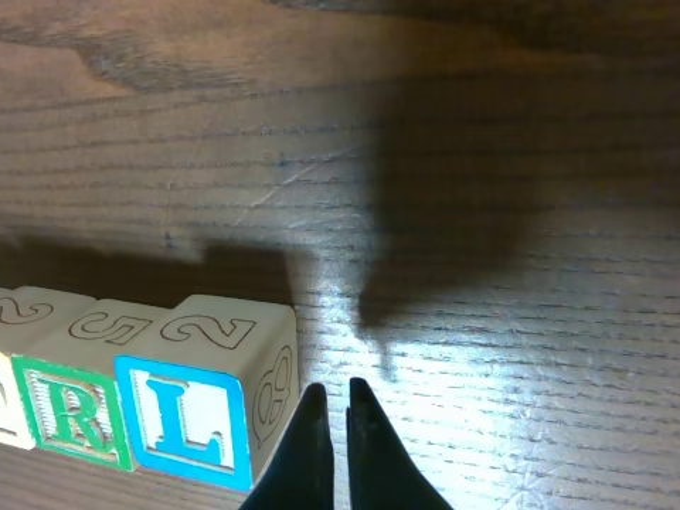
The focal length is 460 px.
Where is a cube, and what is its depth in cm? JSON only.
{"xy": [65, 366], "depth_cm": 10.0}
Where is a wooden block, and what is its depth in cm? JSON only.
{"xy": [207, 366], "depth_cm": 9.1}
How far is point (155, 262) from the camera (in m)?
0.122
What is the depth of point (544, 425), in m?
0.105
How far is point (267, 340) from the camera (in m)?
0.100
